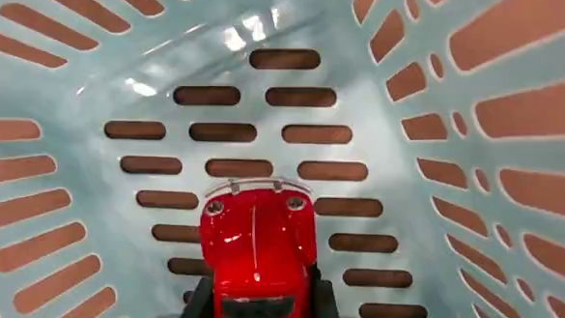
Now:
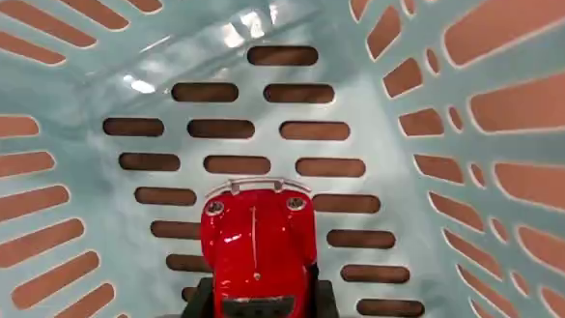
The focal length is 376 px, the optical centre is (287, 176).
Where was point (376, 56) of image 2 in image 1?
[379, 60]
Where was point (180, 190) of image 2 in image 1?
[181, 194]
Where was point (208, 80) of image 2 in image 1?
[210, 84]
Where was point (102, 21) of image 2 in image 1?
[104, 25]
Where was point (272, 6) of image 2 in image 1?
[274, 9]
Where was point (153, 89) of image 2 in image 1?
[154, 92]
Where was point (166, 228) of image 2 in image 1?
[168, 232]
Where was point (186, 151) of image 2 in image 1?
[188, 154]
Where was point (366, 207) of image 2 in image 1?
[369, 211]
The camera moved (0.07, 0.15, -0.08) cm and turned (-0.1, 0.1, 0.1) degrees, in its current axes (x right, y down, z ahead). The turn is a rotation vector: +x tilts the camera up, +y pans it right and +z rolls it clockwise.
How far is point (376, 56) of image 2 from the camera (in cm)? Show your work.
Match in image 1: (379, 60)
Lens distortion: small
Corrected for the turn = (379, 60) rotated by (0.1, -0.1, -0.1) degrees = (378, 59)
Shift in y = 59 - 56 = 3 px, too small to triangulate
Estimated depth ≈ 17.2 cm
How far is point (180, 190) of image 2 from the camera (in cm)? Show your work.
Match in image 1: (181, 194)
Lens distortion: small
Corrected for the turn = (181, 194) rotated by (0.1, -0.1, -0.1) degrees = (180, 194)
Shift in y = 194 - 190 = 4 px, too small to triangulate
Estimated depth ≈ 21.6 cm
